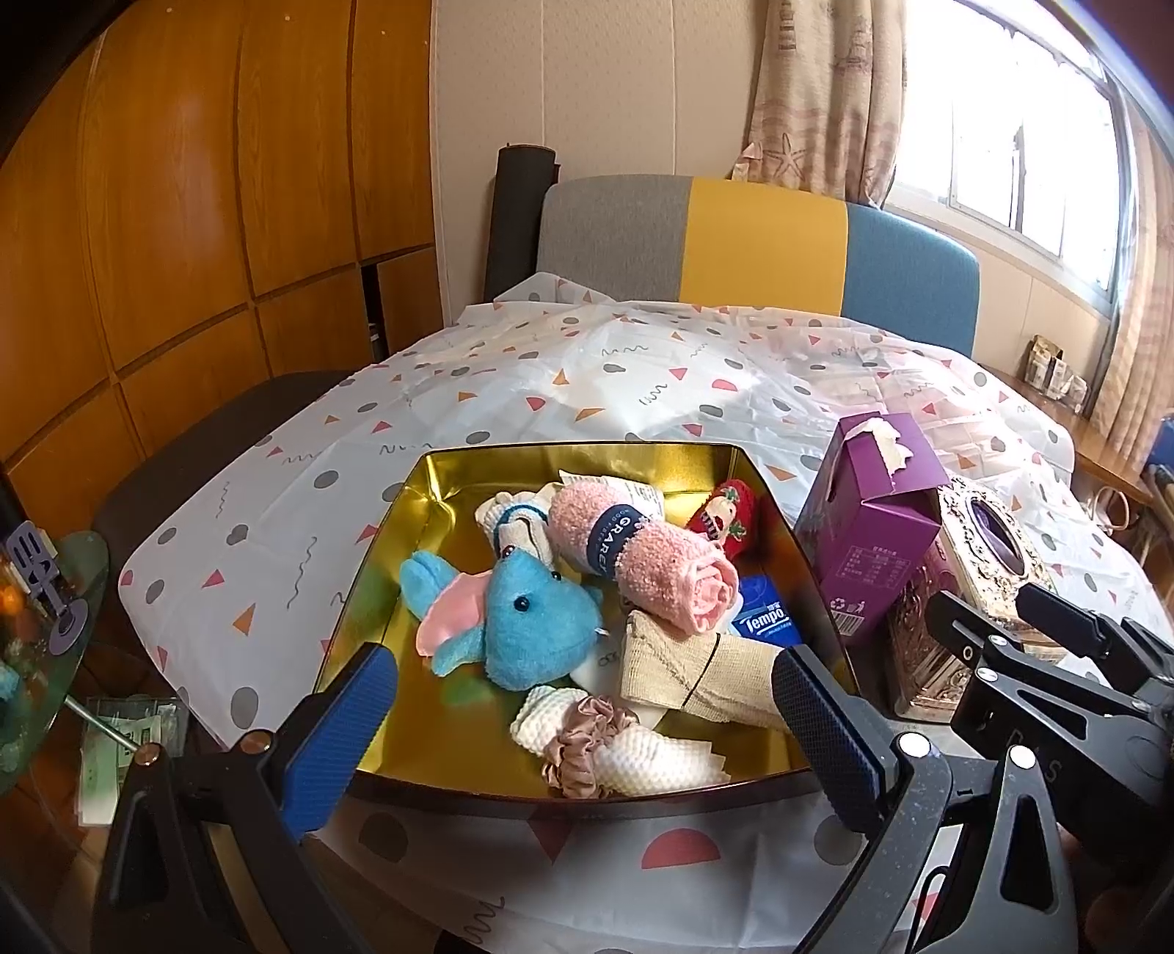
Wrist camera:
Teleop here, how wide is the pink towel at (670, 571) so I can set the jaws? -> Approximately 4.0 centimetres.
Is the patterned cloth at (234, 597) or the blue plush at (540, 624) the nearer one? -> The blue plush.
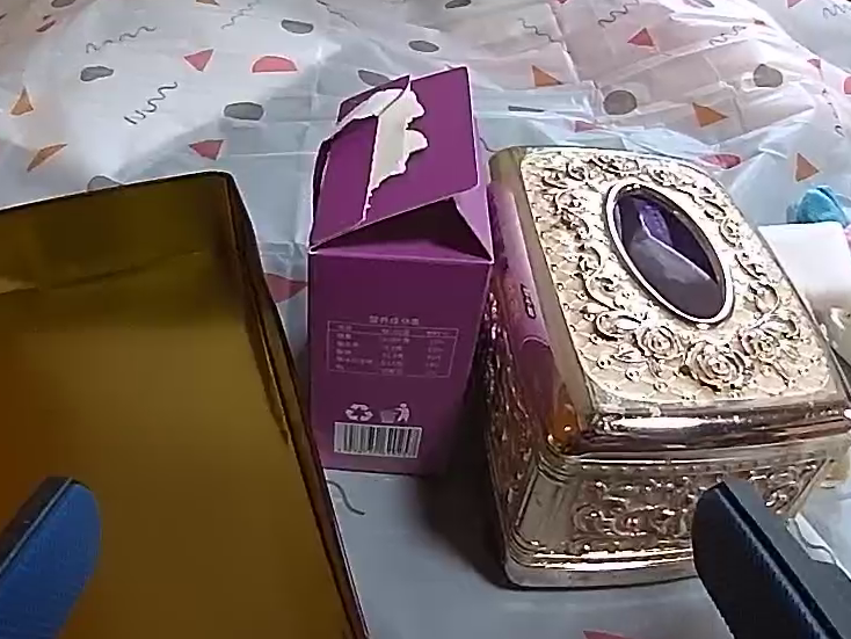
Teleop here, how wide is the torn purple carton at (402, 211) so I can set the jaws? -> Approximately 5.7 centimetres.
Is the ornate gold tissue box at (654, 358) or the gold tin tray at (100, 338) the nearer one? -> The ornate gold tissue box.
